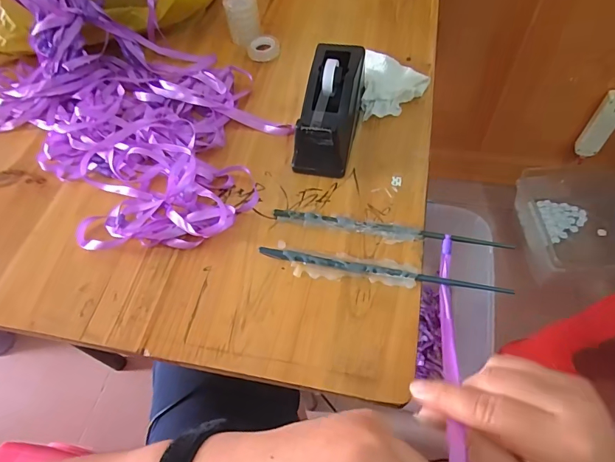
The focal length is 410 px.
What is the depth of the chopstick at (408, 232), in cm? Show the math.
Endpoints: (273, 212), (513, 248)
Actual size ~ 24.3 cm
Apparent size = sqrt((513 - 273)**2 + (248 - 212)**2) = 243 px
Distance = focal length * actual size / apparent size = 410 * 24.3 / 243 = 41.0 cm
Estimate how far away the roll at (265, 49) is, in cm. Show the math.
Endpoints: (246, 49), (280, 49)
Actual size ~ 4.8 cm
Apparent size = 280 - 246 = 34 px
Distance = focal length * actual size / apparent size = 410 * 4.8 / 34 = 57.9 cm
